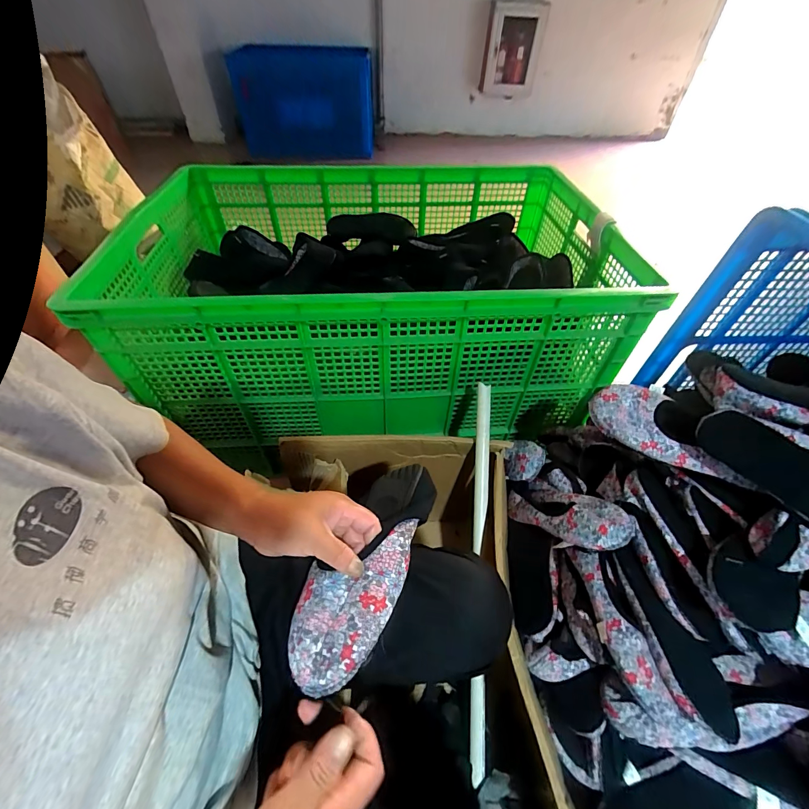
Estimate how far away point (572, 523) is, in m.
0.599
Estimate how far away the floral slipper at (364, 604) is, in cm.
37.8
